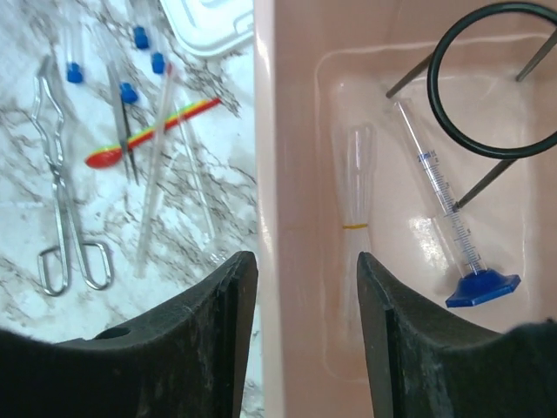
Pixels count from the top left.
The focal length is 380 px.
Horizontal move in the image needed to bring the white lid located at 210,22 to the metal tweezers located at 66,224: left.
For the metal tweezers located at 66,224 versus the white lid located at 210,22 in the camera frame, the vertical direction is down.
